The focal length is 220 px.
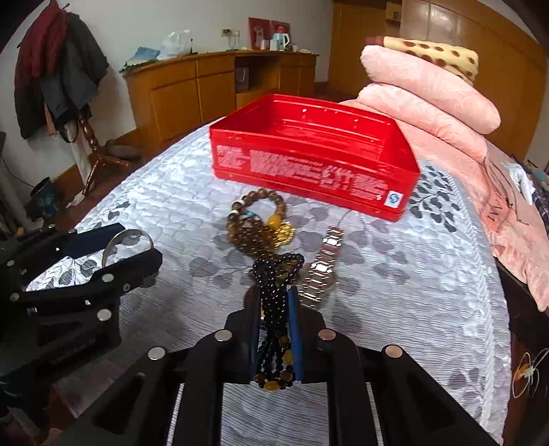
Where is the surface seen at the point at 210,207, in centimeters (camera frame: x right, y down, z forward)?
(-7.1, -1.7, 23.6)

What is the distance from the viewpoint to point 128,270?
104 mm

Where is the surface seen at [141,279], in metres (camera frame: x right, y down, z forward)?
(-0.079, 0.032, 0.110)

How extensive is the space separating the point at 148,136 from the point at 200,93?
1.710 feet

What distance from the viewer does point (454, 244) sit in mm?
206

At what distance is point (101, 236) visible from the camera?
13.0 centimetres

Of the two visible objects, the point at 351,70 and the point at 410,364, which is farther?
the point at 351,70

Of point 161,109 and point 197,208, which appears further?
point 161,109

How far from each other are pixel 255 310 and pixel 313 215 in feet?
0.512

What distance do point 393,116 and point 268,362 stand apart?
0.975 m

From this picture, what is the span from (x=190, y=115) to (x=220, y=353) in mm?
1731

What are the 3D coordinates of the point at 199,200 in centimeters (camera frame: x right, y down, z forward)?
(-8.7, -2.6, 24.2)

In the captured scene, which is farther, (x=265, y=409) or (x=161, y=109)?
(x=161, y=109)

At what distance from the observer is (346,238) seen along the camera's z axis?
0.209m

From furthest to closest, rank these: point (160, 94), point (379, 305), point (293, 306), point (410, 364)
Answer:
point (160, 94)
point (379, 305)
point (293, 306)
point (410, 364)

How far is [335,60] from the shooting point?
304.8cm

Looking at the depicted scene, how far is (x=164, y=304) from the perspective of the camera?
0.151 meters

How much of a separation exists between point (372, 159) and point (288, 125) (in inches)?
10.50

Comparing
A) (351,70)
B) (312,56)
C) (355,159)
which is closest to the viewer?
(355,159)

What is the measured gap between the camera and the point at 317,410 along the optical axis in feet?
0.331

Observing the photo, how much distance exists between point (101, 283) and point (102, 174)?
5.334ft

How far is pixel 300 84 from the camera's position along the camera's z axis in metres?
2.245

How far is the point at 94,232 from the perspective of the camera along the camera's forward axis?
0.124 meters
